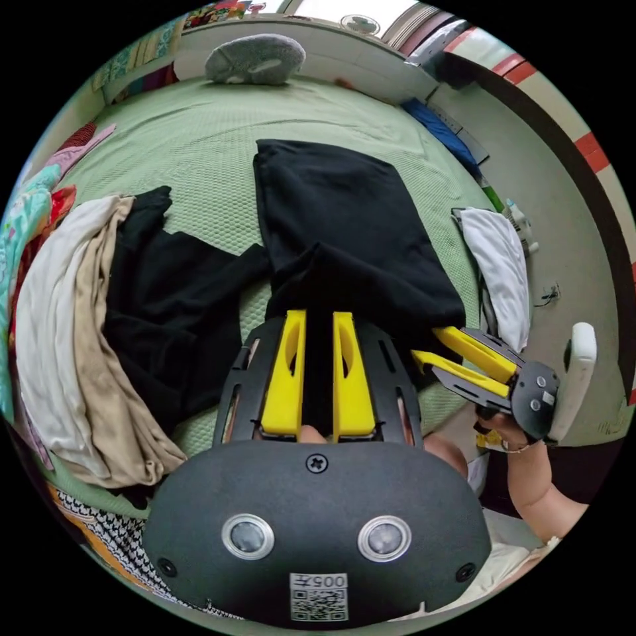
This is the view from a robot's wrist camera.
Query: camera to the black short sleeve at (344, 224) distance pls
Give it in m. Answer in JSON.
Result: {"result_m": 0.250}
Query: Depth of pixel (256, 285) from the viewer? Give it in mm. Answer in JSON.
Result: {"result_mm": 204}
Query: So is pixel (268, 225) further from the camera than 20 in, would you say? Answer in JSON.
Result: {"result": false}
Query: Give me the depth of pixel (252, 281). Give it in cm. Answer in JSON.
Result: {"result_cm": 19.7}
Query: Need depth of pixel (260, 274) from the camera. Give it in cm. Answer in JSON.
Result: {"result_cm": 20.0}
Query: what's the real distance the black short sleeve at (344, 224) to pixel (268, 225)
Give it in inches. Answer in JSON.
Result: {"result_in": 4.3}
